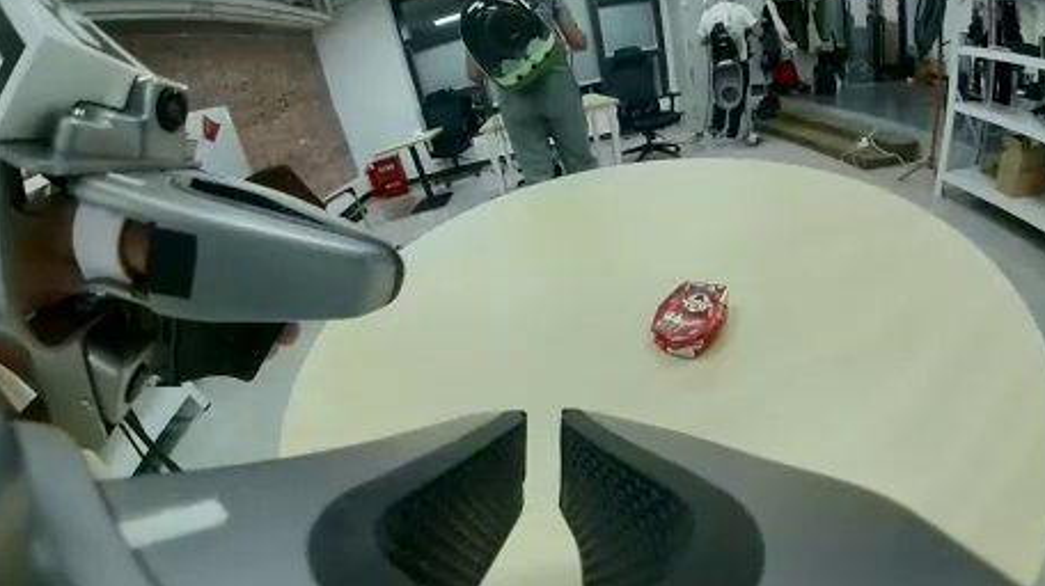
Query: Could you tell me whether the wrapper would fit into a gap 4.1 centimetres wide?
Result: No.
